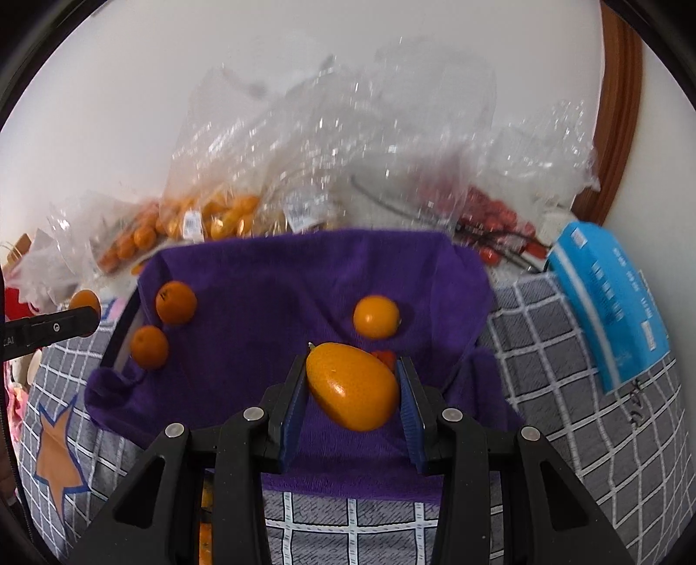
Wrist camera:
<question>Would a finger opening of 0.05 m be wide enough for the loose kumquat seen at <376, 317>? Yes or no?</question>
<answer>yes</answer>
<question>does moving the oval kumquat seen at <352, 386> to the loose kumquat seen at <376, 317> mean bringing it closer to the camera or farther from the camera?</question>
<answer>farther</answer>
